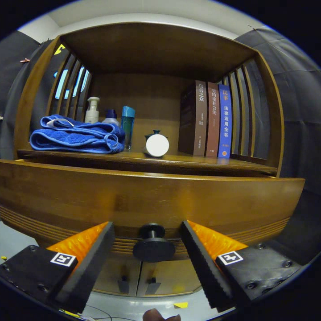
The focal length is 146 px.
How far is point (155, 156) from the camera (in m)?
0.23
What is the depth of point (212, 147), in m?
0.40
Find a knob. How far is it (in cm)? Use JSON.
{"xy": [153, 244], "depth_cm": 10.9}
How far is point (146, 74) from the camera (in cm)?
48.9
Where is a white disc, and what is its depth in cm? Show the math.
Location: (157, 145)
Edges: (146, 145), (168, 145)
Span in pixels = 168 − 146 = 22 px
Real span ≈ 3.6 cm
Depth = focal length × real span ÷ span in pixels = 146 × 3.6 ÷ 22 = 23.9 cm
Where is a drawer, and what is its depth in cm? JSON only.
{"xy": [144, 196], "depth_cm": 13.4}
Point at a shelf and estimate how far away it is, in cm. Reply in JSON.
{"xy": [148, 162], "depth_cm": 20.8}
